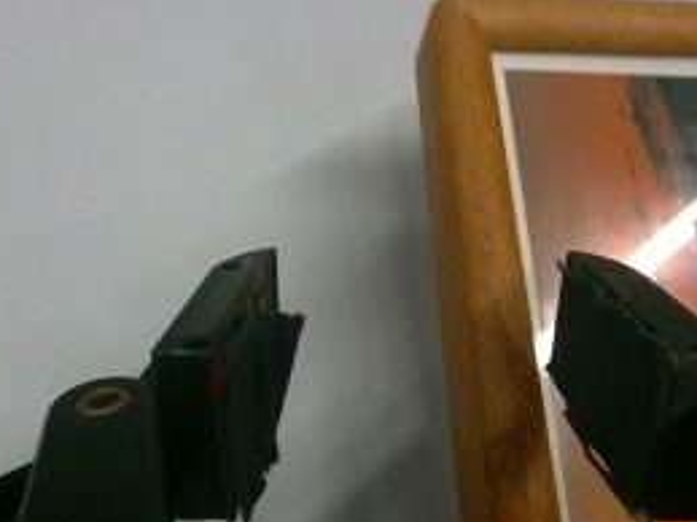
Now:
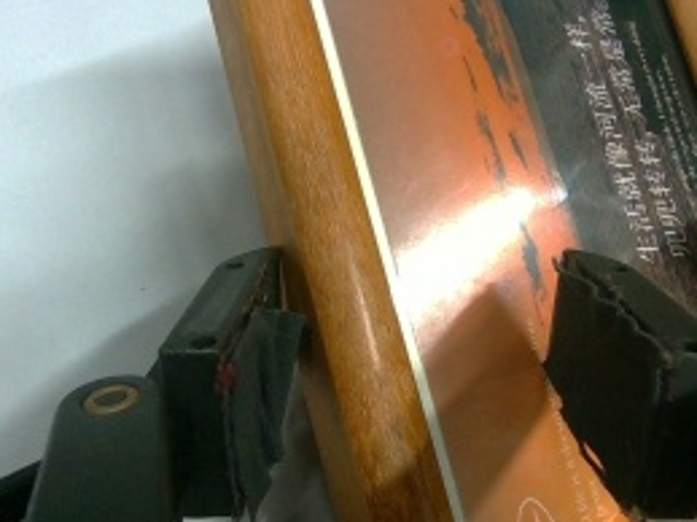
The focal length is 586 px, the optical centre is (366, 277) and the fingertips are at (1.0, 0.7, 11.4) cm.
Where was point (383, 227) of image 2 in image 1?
[534, 283]
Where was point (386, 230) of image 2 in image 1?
[536, 285]
